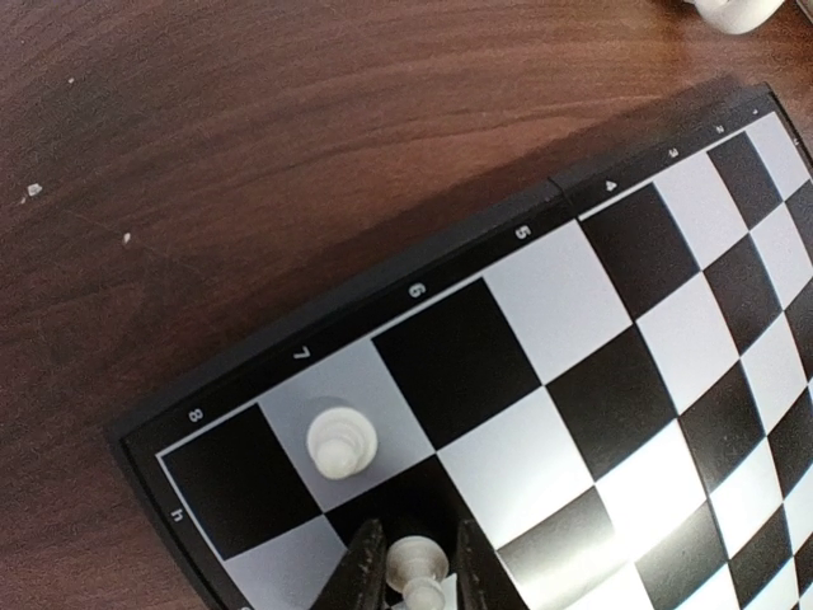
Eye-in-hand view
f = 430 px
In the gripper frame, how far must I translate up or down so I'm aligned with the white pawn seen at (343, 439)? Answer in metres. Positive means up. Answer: 0.023
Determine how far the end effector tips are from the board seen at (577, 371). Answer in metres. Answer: 0.057
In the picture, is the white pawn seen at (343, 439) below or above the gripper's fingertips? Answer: above
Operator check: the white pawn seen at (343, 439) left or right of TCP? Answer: left
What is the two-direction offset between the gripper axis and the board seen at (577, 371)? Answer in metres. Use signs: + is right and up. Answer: [0.040, 0.031]
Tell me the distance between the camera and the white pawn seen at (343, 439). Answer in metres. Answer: 0.093
